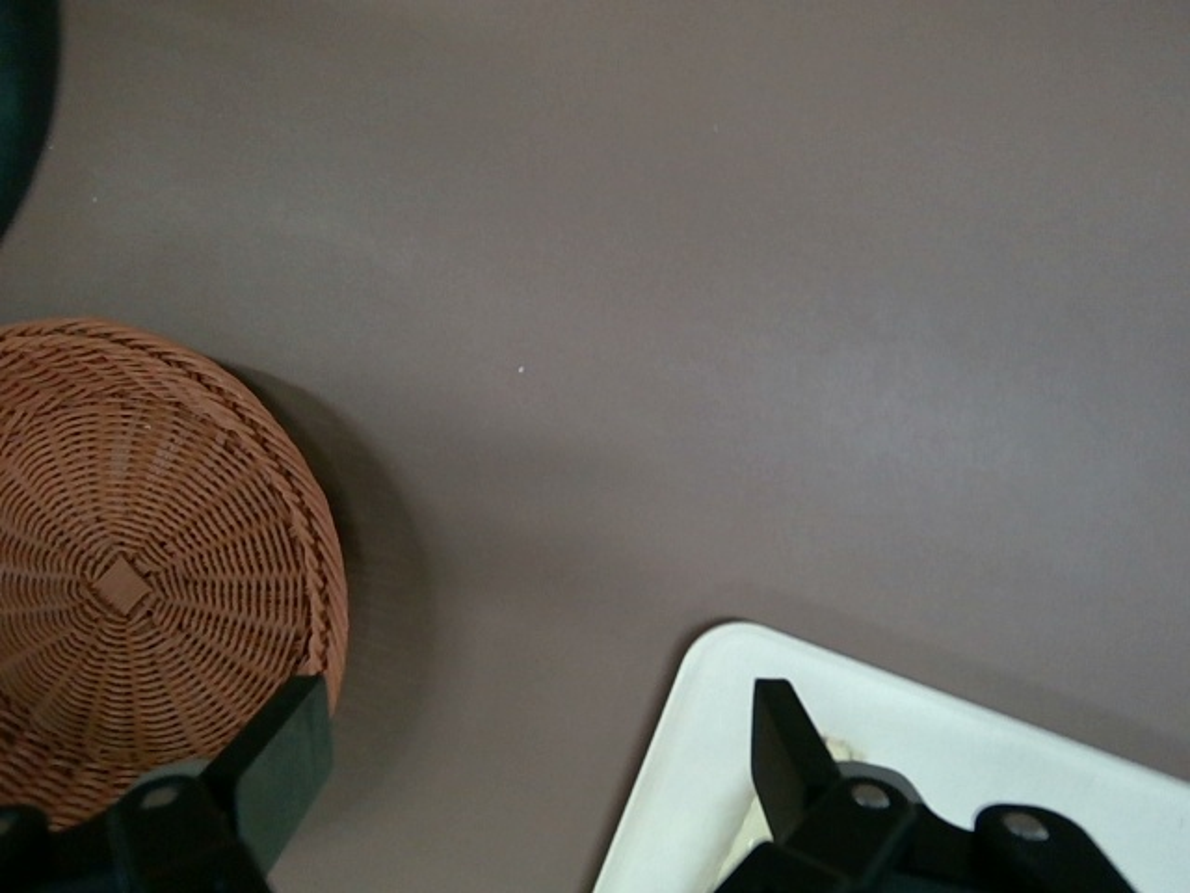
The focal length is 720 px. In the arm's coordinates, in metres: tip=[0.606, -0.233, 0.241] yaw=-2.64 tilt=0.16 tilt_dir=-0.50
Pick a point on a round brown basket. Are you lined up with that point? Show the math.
Round brown basket: pixel (171, 562)
Going straight down, the gripper lands at: (612, 536)
Error right in the picture ≈ -0.248 m
Error up in the picture ≈ -0.013 m
Picture right, in the arm's axes = (cos(yaw), sin(yaw)) = (cos(-2.64), sin(-2.64)) = (-0.877, -0.481)
Picture up, in the arm's axes = (-sin(yaw), cos(yaw)) = (0.481, -0.877)
Move = error right × picture right + error up × picture up = -0.248 × (-0.877, -0.481) + (-0.013) × (0.481, -0.877) = (0.211, 0.131) m
Goal = tip + move = (0.606, -0.233) + (0.211, 0.131) = (0.817, -0.102) m
Length of the move = √(0.211² + 0.131²) = 0.248 m
Lined up (within 0.02 m)? 0.248 ≥ 0.02, so no
